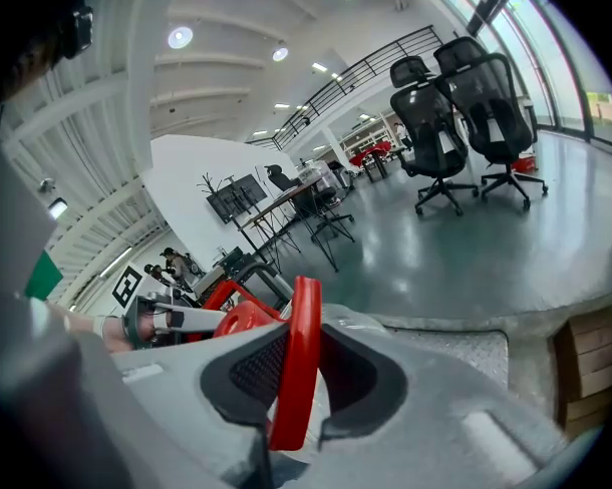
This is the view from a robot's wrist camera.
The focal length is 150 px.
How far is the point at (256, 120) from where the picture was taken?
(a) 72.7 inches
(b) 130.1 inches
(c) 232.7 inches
c
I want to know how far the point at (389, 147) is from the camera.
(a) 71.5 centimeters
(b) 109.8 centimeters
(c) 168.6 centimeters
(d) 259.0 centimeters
d
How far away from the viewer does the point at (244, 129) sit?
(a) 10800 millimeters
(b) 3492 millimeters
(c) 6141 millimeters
c
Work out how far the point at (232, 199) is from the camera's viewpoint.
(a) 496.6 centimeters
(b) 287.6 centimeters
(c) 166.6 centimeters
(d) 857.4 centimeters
b
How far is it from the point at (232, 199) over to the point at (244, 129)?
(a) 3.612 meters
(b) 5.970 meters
b
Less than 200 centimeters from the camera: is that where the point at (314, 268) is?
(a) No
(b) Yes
b
